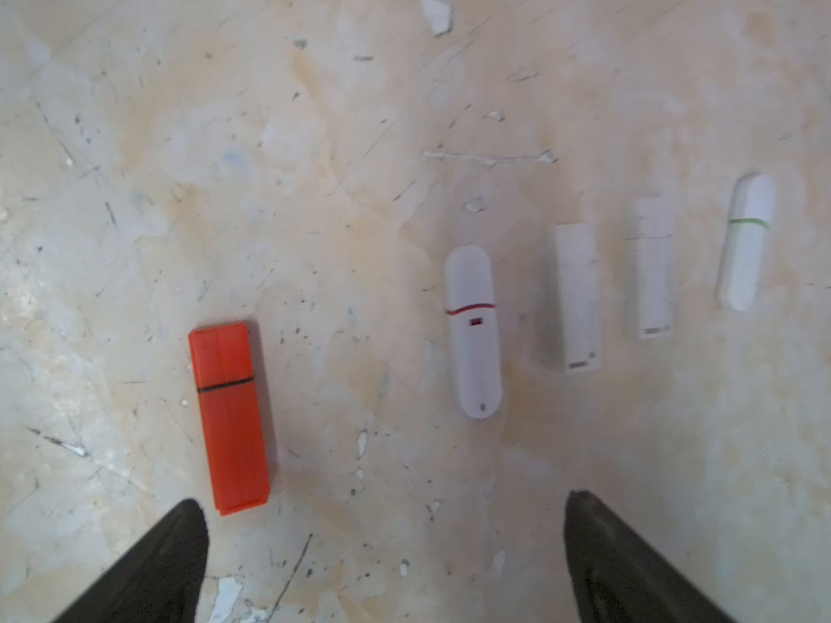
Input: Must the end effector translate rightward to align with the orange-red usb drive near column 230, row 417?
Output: no
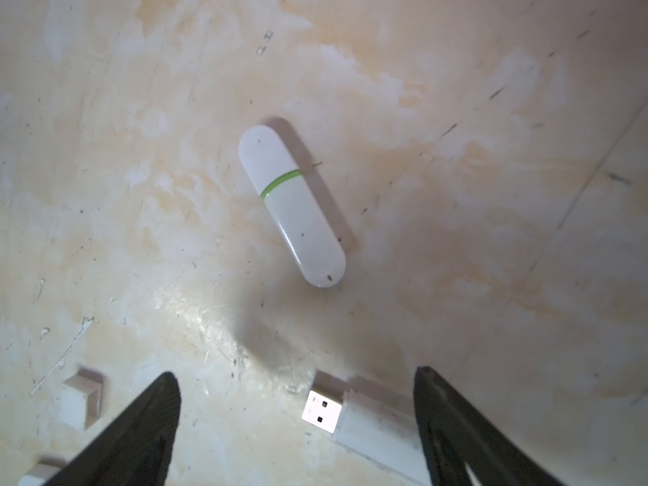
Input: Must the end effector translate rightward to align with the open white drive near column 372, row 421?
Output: yes
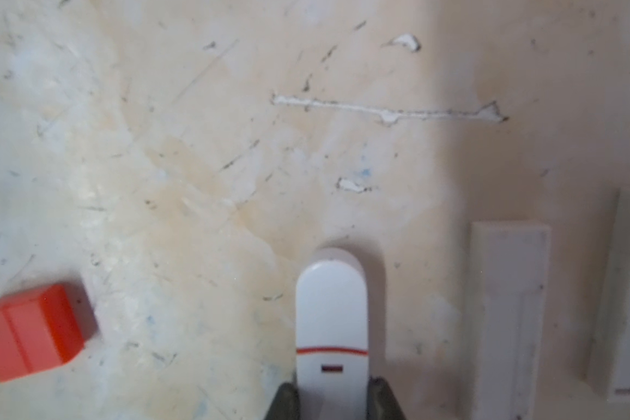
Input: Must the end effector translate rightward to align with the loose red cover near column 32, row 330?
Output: no
